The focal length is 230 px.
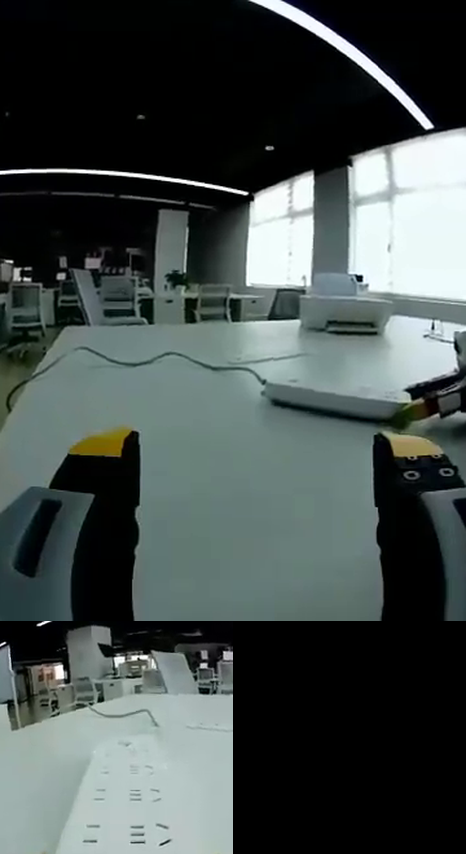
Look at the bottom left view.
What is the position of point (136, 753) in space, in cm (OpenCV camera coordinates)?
(1.9, 1.6, 22.2)

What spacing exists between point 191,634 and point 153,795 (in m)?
5.987

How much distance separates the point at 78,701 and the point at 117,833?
405.6cm

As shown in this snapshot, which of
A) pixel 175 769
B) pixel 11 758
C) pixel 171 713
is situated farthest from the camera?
pixel 171 713

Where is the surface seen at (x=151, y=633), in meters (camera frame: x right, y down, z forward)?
(0.890, -2.805, 5.520)

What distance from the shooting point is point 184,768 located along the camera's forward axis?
27.0 cm

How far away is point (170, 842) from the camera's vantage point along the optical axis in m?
0.100

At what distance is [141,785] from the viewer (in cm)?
16.0

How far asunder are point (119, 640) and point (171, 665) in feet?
16.602

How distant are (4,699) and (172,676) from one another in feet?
5.905

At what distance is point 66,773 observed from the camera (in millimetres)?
293

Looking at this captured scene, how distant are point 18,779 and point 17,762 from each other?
7.5 cm

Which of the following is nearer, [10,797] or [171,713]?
[10,797]

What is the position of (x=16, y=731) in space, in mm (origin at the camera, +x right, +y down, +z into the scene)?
(-275, -21, 578)

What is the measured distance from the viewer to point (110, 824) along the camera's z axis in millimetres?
114

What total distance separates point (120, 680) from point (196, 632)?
3.015 m

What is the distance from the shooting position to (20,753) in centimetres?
39.4

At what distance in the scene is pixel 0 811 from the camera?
21.1 centimetres

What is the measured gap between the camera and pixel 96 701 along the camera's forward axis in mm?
3860

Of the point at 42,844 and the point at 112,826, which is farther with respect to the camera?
the point at 42,844

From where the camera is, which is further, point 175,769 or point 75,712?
point 75,712

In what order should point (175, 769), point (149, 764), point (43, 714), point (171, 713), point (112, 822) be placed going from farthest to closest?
point (43, 714)
point (171, 713)
point (175, 769)
point (149, 764)
point (112, 822)

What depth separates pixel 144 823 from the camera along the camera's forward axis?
11.6 centimetres
